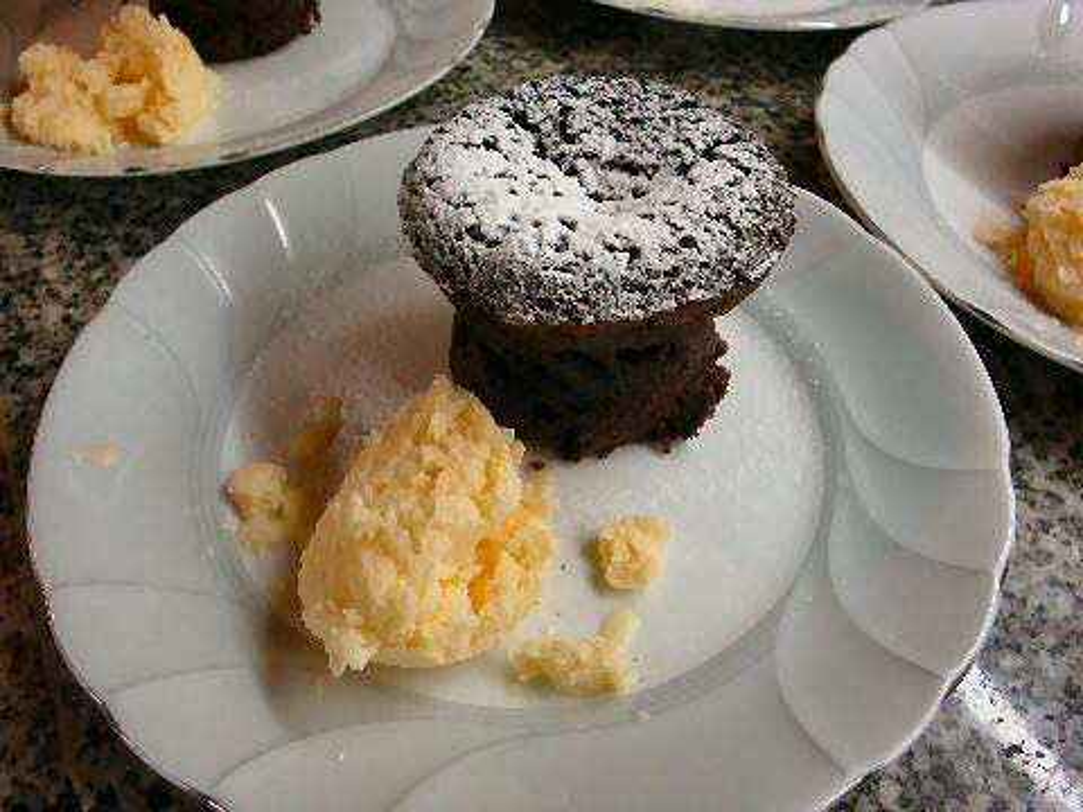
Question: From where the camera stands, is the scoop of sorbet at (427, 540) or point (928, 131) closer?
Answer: scoop of sorbet at (427, 540)

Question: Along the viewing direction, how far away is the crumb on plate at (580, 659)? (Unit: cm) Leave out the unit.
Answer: 31.6

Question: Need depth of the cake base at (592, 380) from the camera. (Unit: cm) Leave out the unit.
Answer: 35.2

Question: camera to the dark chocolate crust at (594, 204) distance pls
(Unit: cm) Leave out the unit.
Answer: 34.5

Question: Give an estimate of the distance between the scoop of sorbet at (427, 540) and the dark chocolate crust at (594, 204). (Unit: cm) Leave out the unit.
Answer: 8.1

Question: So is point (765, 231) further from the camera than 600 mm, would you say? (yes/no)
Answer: no

